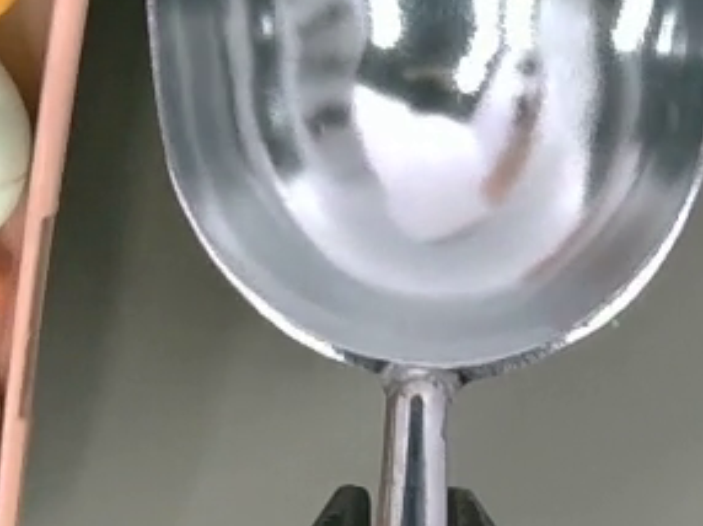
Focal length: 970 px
### Depth to the metal scoop located at (x=433, y=25), please.
0.107 meters

### What depth does the camera see the spot at pixel (x=480, y=141) at?
0.111 meters

### Looking at this photo, would you say the spot at pixel (x=234, y=55) is nearer to the camera than the spot at pixel (x=183, y=249)? Yes or no?
yes

